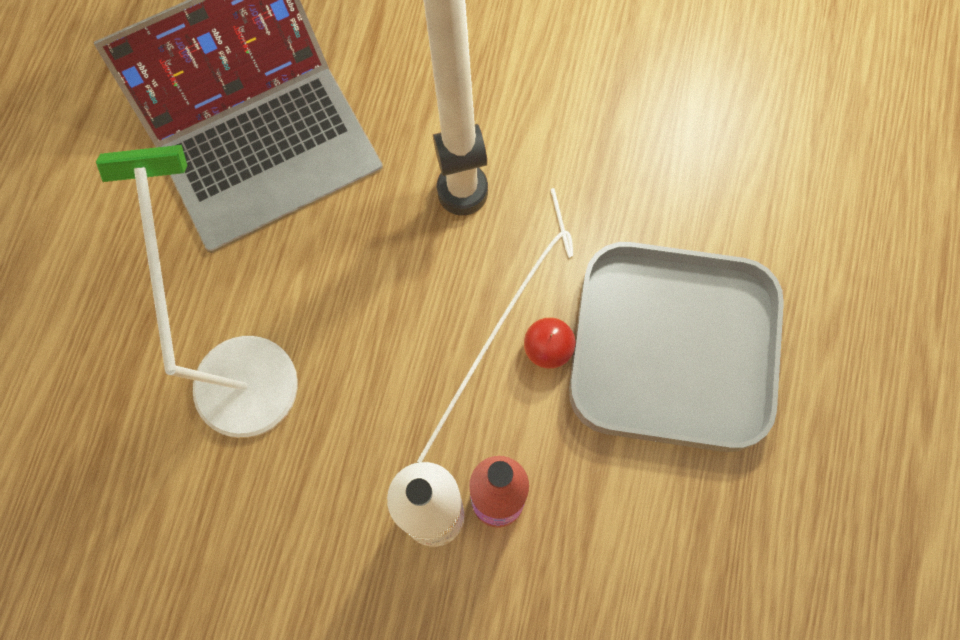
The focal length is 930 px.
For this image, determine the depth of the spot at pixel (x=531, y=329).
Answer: about 1.37 meters
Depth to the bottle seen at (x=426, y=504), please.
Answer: about 1.06 meters
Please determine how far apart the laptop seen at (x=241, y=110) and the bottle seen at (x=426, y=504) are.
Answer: about 0.80 meters
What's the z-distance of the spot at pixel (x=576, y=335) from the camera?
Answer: about 1.40 meters
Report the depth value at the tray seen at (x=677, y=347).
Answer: about 1.41 meters
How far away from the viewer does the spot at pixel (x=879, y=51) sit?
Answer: about 1.56 meters
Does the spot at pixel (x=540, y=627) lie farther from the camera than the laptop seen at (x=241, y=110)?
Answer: no
